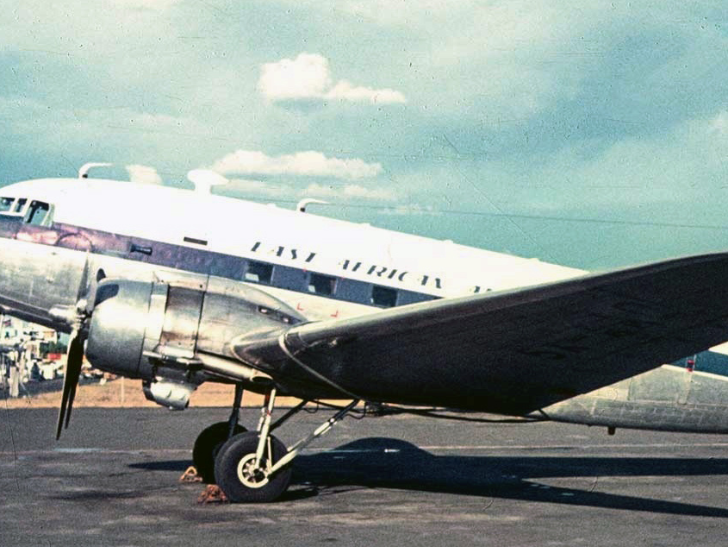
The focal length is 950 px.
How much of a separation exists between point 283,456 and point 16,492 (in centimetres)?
397

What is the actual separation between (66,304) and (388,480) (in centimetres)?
541

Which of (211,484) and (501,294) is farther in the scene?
(211,484)

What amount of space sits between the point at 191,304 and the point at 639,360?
560 cm

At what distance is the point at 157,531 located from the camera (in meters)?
10.2

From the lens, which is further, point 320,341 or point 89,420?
point 89,420

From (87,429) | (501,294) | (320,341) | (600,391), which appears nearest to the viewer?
(501,294)

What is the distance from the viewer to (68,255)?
46.0 feet

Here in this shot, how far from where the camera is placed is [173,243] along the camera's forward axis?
13.9 metres

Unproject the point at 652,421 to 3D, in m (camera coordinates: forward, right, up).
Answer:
(13.48, 4.21, -2.16)

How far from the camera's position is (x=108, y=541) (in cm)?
968

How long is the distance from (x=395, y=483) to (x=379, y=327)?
4.82 m

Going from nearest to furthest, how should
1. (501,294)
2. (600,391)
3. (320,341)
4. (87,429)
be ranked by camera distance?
(501,294) → (320,341) → (600,391) → (87,429)

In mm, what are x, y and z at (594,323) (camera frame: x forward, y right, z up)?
(10082, 2490, -546)

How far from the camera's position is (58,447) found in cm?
2113

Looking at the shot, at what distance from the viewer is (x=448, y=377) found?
38.3 feet

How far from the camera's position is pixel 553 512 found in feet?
37.4

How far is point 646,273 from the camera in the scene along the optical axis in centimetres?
864

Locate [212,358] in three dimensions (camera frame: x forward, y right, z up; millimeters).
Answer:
(12188, -1884, -1073)

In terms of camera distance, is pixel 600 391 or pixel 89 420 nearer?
pixel 600 391

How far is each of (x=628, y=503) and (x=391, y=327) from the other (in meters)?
4.44

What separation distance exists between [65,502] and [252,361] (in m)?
3.03

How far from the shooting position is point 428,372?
11562 millimetres
